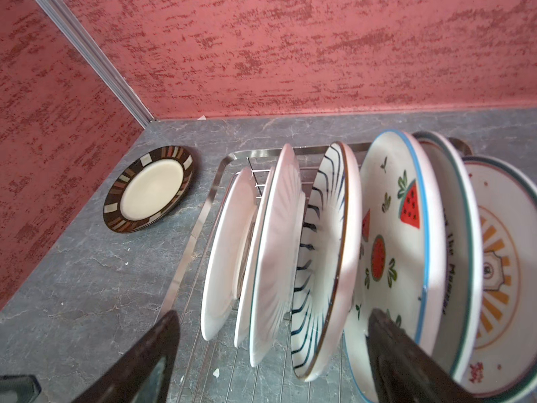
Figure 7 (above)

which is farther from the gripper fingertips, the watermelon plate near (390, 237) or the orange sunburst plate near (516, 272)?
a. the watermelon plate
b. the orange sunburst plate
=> b.
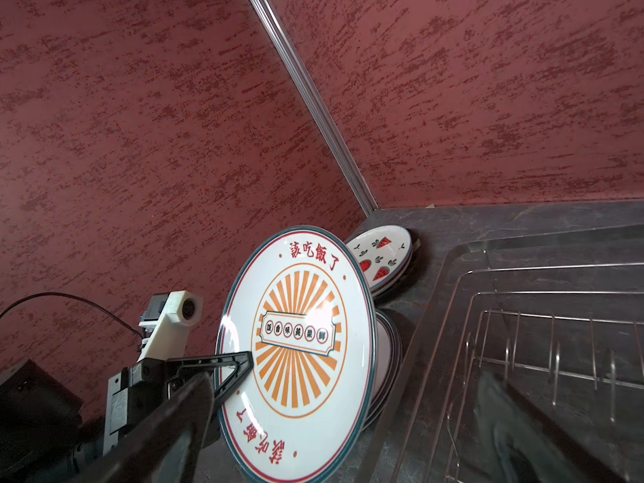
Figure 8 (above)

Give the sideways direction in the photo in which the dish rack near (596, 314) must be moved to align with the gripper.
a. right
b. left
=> b.
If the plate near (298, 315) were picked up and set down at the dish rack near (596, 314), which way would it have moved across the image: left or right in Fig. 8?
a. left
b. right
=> b.
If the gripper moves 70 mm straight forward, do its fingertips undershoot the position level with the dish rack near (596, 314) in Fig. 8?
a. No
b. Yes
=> b.
